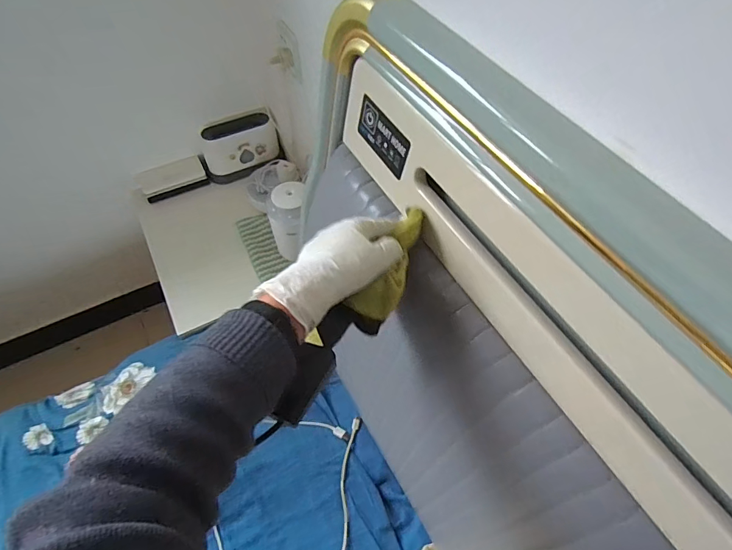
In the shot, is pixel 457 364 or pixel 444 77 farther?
pixel 457 364

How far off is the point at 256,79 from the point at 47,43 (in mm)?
422

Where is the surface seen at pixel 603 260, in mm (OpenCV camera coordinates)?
(166, -10, 293)

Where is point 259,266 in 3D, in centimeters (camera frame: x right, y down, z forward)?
(-24.5, -2.0, 96.4)

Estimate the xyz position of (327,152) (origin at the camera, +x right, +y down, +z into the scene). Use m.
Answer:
(-0.054, -0.173, 0.593)

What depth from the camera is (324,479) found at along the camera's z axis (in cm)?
74.0

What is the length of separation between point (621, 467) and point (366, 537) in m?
0.500

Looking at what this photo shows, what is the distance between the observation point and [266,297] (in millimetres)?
331

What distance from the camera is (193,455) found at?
0.826 ft

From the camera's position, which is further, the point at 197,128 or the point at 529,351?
the point at 197,128

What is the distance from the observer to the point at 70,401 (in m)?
0.808

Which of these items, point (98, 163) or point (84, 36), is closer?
point (84, 36)

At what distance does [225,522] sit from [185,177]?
77.9cm

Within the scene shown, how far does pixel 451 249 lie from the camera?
0.433 meters

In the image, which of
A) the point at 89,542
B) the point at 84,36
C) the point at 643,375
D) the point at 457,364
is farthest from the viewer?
the point at 84,36

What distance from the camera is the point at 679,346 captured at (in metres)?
0.265

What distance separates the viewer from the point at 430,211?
1.452ft

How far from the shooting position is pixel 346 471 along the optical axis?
748 mm

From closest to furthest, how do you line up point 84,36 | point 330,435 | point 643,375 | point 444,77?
point 643,375 → point 444,77 → point 330,435 → point 84,36

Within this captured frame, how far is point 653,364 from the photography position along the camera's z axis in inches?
11.06

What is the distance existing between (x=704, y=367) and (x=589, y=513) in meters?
0.165

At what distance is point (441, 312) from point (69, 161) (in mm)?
966

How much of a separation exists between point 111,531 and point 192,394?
82 millimetres
